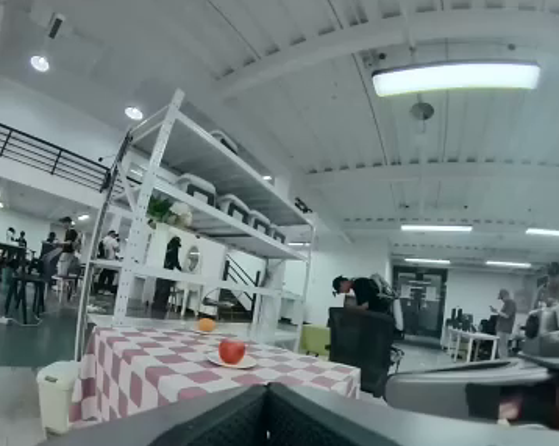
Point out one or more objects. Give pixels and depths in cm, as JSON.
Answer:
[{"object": "apple", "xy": [231, 351], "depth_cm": 58.3}]

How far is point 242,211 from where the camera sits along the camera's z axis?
1847 mm

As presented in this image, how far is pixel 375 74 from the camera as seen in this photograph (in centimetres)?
154.2

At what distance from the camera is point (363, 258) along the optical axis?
585.3cm

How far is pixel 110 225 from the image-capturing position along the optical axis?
535.3 centimetres

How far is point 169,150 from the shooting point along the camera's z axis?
5.077ft

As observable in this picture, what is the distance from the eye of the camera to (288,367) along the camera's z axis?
64.6 centimetres

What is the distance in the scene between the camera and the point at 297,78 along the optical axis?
2111 millimetres

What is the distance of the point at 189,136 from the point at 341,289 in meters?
2.513

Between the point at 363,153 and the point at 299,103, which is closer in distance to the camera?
the point at 299,103

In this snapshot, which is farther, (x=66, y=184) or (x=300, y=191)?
(x=66, y=184)

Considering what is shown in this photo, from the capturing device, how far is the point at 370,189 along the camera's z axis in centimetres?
388.2

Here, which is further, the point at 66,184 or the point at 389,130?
the point at 66,184

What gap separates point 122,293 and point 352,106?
2.523 metres

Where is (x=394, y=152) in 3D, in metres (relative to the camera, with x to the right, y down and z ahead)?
(1.438, -0.934, 2.878)

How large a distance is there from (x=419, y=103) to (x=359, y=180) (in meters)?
1.641

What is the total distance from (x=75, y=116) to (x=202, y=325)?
6220 mm

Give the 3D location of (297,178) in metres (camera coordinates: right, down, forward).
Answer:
(0.263, -0.656, 3.502)
